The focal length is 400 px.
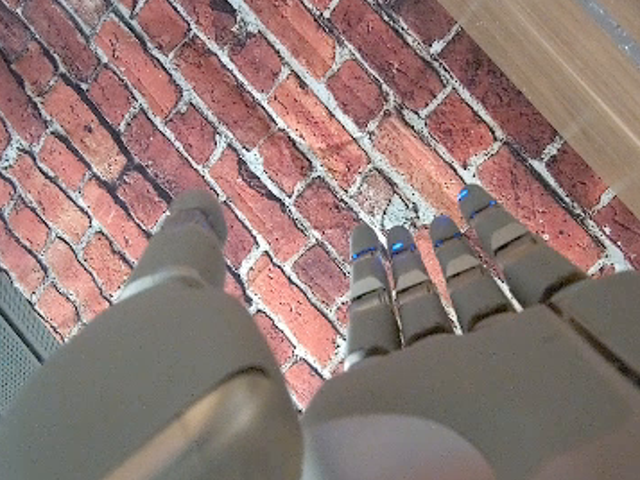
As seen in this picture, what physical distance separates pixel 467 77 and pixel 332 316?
36.9 centimetres

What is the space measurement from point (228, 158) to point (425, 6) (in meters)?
0.351

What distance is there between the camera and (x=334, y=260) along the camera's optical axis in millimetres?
601

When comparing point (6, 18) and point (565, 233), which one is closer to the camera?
point (565, 233)

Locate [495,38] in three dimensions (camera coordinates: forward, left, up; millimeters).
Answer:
(428, -201, 211)

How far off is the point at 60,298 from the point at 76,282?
0.164 feet

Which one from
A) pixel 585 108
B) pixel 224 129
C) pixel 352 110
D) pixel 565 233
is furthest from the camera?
pixel 224 129

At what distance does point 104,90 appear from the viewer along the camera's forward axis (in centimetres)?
70.7

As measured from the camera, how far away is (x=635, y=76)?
9.69 inches

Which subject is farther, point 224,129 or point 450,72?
point 224,129

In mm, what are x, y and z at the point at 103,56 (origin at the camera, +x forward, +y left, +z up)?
(706, 346, 276)

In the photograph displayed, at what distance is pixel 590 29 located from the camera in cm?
25.4

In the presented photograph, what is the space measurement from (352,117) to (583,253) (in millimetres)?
362

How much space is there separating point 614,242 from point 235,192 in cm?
54.5

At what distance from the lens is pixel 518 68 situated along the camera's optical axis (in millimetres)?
436

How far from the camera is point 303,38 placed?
23.05 inches

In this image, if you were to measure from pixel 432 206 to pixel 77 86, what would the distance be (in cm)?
61.6

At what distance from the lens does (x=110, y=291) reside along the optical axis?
748mm

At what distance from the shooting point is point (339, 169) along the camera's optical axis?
0.583 m

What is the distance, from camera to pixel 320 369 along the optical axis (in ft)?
2.071

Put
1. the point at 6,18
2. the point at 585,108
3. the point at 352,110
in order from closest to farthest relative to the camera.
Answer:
the point at 585,108 → the point at 352,110 → the point at 6,18

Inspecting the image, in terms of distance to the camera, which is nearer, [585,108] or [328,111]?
[585,108]

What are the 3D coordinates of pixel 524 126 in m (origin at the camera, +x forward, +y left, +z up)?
(0.493, -0.271, 0.138)
